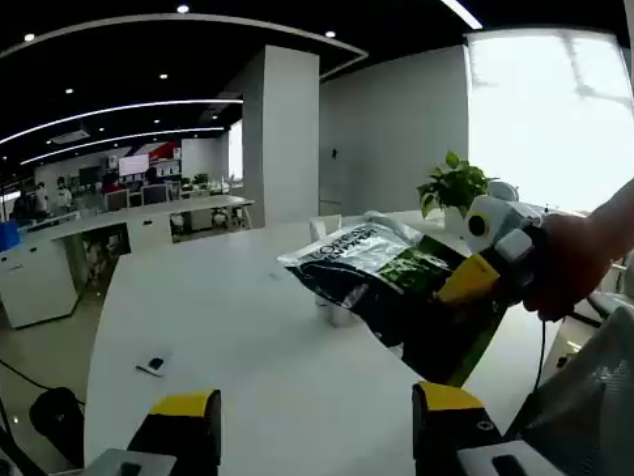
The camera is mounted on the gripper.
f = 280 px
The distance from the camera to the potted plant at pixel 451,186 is 1.10 metres.
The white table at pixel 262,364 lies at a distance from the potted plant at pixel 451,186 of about 1.08 metres.
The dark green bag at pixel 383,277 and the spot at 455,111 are 2.90 metres apart.
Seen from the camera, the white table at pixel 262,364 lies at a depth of 0.35 metres.
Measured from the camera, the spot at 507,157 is 2.02 metres away.
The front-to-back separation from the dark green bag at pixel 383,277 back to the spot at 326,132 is 3.72 metres.
